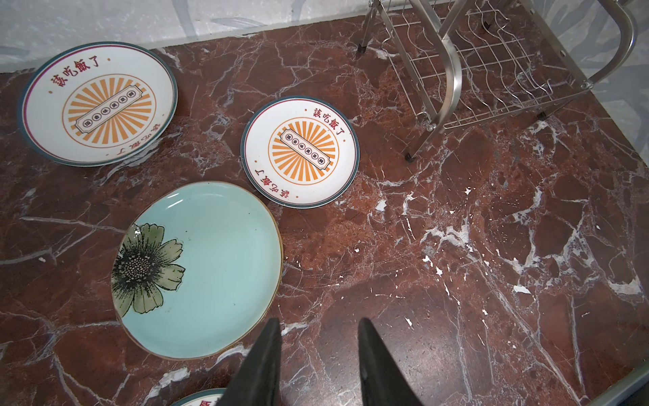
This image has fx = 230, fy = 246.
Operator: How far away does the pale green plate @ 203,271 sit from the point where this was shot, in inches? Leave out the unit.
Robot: 11.5
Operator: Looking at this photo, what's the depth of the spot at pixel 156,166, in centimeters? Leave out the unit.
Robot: 33.3
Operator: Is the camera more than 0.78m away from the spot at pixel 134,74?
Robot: no
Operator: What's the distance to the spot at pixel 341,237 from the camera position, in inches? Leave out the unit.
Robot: 13.3
